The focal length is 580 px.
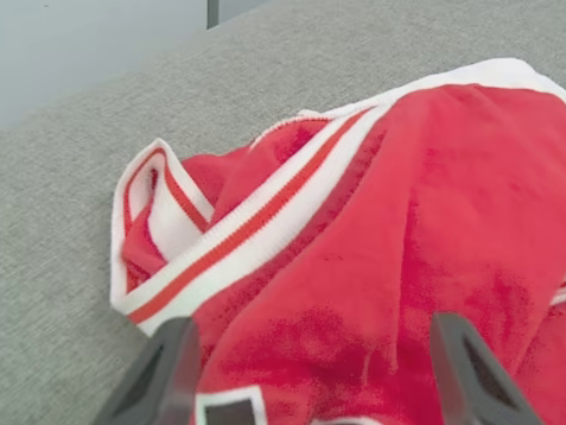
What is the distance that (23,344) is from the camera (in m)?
0.18

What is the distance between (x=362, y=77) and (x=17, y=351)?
0.20m

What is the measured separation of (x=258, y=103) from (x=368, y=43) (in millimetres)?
83

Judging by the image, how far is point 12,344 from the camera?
0.18 m

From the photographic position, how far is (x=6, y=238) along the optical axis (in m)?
0.21

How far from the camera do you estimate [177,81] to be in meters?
0.28

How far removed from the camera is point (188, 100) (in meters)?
0.28

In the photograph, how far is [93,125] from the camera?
257mm

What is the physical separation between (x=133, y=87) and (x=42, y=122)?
44 millimetres

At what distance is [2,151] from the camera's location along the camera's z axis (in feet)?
0.79

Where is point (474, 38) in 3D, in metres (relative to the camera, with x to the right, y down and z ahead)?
(0.112, -0.103, 0.342)

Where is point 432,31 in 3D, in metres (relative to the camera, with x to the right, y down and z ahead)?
(0.086, -0.105, 0.339)

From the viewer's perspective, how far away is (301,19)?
12.88 inches
